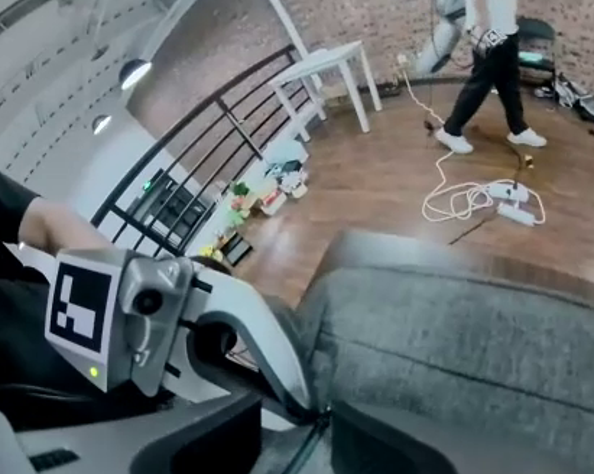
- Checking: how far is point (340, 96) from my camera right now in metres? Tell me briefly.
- Maybe 2.79 metres.
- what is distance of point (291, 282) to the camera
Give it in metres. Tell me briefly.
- Around 1.40 metres.
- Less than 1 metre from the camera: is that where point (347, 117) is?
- no
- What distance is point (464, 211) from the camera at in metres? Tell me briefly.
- It's about 1.13 metres away.
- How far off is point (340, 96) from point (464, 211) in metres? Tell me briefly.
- Roughly 2.43 metres.
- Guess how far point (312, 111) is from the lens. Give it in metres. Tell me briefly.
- The depth is 2.87 metres.
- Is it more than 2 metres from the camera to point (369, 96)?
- yes
